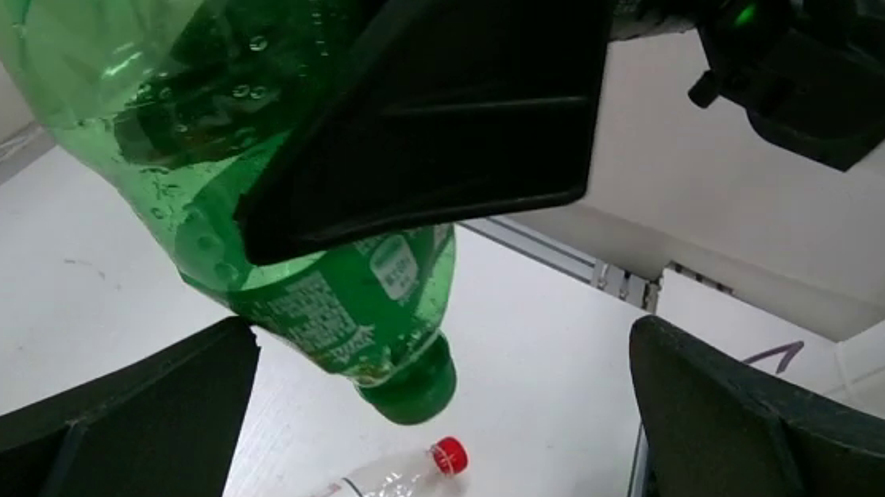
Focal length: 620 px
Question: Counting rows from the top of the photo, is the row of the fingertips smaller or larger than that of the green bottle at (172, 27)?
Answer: Larger

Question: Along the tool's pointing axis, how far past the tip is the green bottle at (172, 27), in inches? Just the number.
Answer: 0.7

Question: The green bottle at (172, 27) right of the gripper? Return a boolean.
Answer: False

